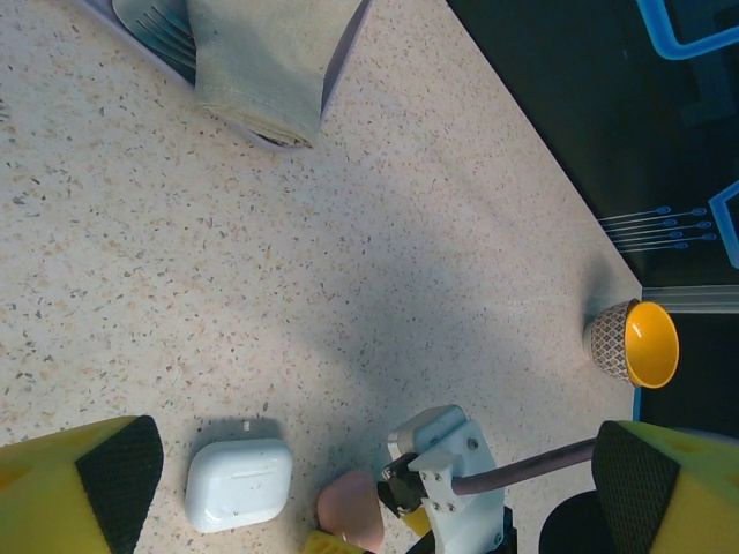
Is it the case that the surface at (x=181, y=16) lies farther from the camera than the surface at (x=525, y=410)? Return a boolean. false
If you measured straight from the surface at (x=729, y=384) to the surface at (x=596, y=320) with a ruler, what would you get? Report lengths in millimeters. That's roughly 348 mm.
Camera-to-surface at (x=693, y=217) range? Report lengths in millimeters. About 642 mm from the camera.
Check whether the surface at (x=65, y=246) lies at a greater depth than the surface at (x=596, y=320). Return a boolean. false
